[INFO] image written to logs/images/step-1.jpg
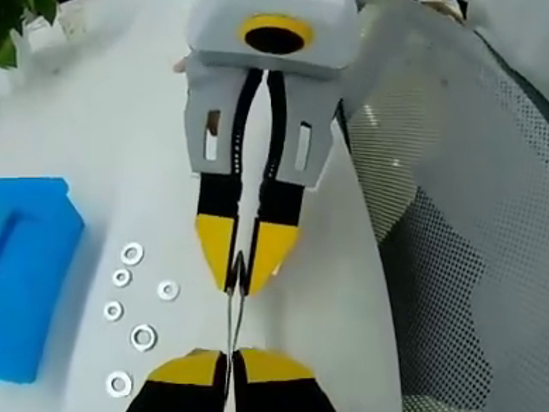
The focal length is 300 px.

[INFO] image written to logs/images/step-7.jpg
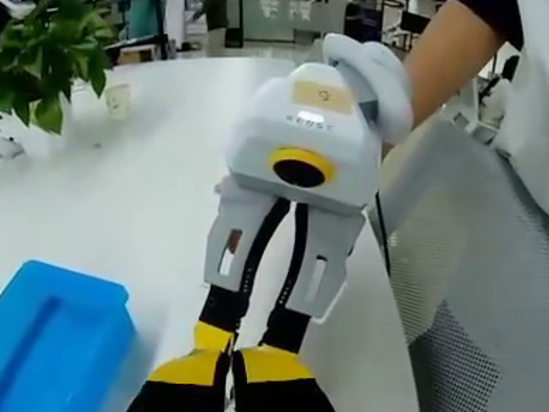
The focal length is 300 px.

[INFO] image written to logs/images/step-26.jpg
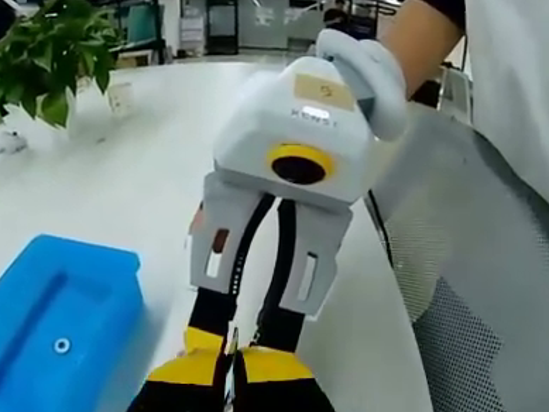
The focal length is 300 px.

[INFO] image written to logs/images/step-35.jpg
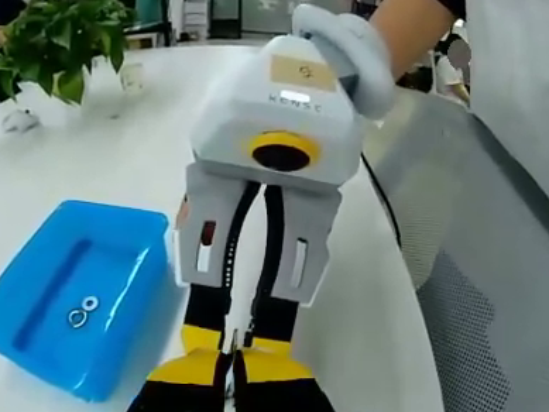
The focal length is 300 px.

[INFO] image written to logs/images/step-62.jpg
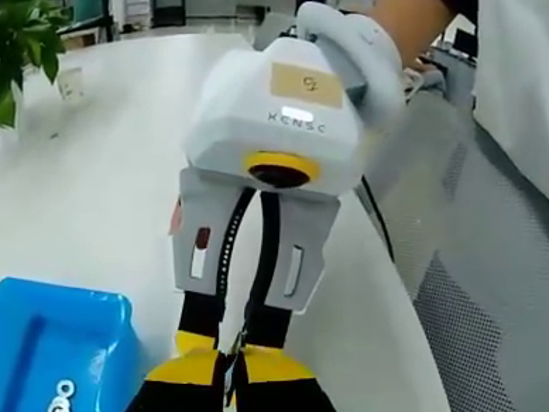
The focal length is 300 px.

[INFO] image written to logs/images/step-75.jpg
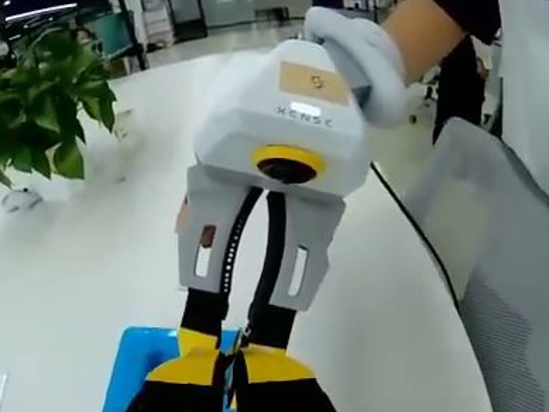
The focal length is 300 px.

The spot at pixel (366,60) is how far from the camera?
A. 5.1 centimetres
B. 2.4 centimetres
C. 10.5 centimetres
C.
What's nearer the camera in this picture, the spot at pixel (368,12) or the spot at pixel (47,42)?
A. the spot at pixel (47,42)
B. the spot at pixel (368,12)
A.
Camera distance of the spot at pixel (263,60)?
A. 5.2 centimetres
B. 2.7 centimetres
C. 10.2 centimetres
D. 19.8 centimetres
C.
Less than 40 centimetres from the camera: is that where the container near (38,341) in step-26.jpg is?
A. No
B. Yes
B.
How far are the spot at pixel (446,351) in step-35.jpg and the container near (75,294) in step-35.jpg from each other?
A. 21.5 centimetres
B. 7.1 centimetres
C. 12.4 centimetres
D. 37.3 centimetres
D.
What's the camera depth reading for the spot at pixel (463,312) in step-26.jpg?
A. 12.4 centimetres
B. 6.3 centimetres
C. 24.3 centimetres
C.
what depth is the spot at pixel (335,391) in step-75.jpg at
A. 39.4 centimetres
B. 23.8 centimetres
B.
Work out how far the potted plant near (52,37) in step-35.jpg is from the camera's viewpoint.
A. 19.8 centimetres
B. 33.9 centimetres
B.
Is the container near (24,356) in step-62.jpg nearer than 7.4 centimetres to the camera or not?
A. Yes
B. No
B.
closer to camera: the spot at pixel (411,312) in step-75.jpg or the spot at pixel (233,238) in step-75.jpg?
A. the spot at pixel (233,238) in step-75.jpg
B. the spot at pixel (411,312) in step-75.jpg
A.
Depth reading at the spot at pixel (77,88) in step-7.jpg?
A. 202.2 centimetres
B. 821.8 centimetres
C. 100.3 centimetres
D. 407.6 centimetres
C.
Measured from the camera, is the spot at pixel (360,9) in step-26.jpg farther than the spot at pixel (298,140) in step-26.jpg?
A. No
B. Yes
B.
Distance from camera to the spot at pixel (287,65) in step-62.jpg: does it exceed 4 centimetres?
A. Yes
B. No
A.
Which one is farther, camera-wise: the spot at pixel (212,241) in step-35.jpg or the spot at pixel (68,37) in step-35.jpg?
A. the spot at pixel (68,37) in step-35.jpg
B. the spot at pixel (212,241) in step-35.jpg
A.
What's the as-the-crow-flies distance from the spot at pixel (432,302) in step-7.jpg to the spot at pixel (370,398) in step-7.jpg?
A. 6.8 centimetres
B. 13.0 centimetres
B.
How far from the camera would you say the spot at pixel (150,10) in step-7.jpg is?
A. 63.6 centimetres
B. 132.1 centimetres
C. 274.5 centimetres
B.
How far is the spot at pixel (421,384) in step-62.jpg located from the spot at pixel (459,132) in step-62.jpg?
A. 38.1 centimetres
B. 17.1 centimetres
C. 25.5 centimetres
C.
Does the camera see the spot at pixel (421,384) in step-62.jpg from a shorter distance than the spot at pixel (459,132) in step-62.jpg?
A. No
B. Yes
B.
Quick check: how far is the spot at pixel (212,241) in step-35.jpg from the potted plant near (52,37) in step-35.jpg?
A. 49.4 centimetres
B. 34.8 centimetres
A.
